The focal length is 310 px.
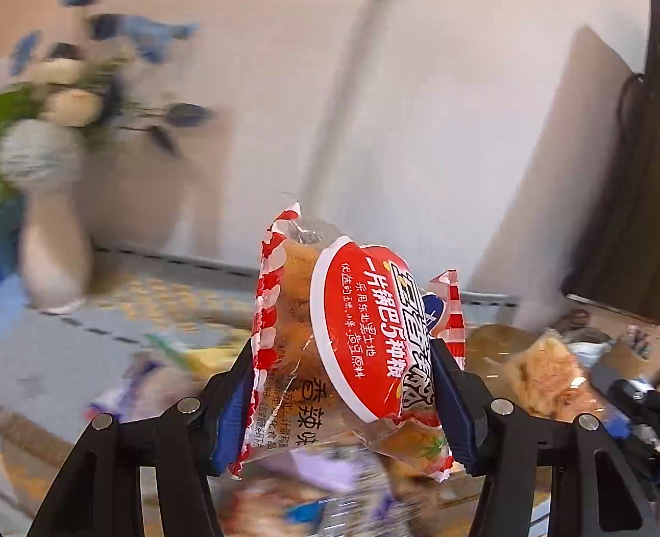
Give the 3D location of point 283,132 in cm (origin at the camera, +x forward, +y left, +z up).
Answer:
(31.3, 5.2, 14.6)

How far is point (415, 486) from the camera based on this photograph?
0.692 feet

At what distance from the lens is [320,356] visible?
83 mm

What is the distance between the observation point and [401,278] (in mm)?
111

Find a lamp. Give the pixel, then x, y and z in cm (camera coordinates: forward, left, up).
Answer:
[347, 94], at (22.2, -1.3, 13.8)

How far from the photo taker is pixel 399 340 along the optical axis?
0.303 ft

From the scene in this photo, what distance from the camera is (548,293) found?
464 mm

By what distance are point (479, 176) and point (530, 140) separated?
95 mm

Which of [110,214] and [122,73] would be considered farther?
[110,214]

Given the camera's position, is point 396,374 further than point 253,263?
No

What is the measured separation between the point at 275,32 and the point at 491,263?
41.5 cm

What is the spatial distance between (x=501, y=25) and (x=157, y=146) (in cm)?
43.4

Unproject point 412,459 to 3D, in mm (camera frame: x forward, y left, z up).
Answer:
(103, -31, -74)

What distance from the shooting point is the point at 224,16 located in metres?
0.24

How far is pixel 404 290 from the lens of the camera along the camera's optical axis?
10.7 cm

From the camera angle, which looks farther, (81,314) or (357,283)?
(81,314)

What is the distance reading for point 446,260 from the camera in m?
0.41

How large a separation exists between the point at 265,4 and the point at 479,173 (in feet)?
1.06
